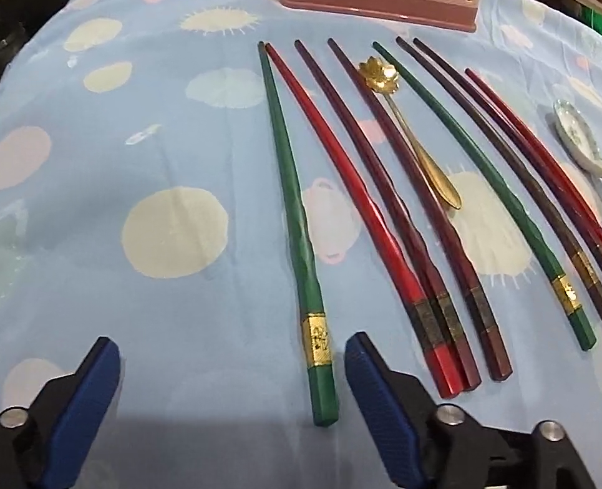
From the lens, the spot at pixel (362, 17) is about 28 cm away.
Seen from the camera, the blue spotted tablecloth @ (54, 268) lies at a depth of 14 cm.
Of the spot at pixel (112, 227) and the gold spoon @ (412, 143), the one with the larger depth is the gold spoon @ (412, 143).
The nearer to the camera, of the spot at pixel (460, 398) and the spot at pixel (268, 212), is the spot at pixel (460, 398).
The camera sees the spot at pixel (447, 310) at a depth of 15 cm.
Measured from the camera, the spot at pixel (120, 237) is 15 cm away.
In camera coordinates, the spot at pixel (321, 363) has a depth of 13 cm.
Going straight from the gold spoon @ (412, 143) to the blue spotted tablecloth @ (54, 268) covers 19 cm.
